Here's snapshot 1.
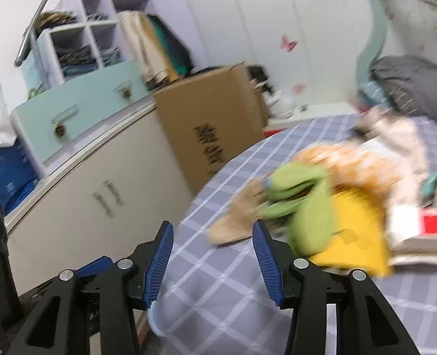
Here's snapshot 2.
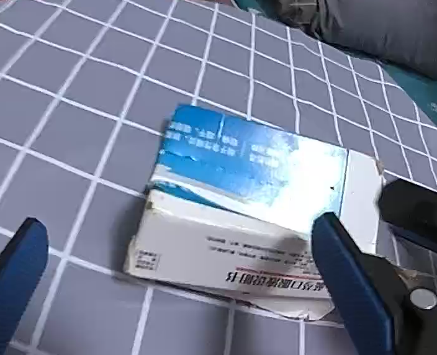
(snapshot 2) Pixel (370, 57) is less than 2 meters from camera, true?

yes

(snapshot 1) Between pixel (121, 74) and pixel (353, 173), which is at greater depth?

pixel (121, 74)

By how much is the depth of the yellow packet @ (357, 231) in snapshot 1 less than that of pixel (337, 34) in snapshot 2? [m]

0.845 meters

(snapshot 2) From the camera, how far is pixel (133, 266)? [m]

0.127 meters

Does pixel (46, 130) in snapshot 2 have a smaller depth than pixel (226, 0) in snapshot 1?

yes

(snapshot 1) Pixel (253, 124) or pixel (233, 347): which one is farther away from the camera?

pixel (253, 124)

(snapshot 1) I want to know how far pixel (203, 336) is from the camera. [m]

0.132 meters

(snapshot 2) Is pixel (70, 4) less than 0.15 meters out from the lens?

no

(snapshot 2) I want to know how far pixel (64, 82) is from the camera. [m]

0.181 meters

